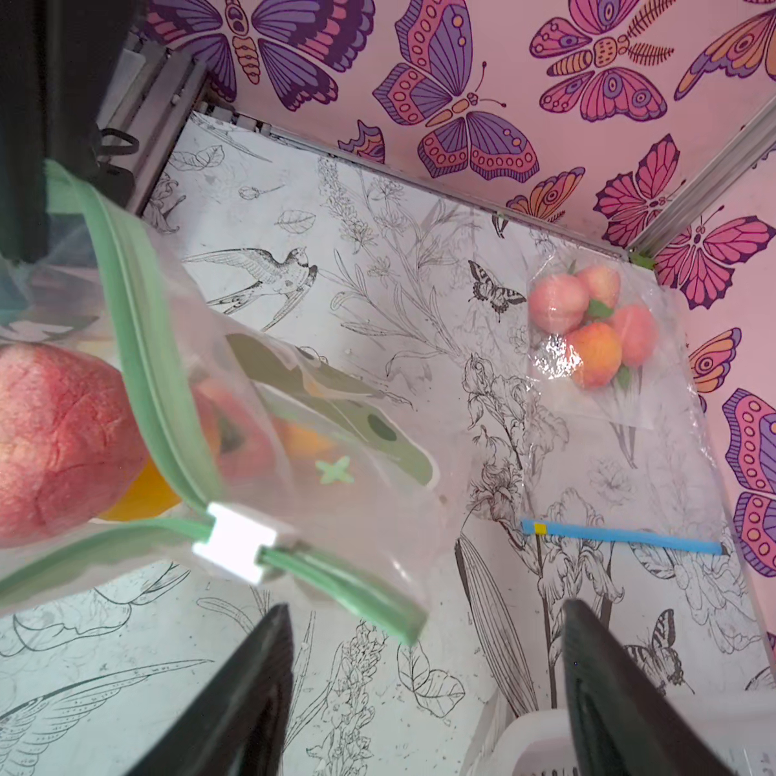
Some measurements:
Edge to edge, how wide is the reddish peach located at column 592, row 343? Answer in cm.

~5.6cm

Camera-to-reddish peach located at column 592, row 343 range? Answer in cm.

~50.7cm

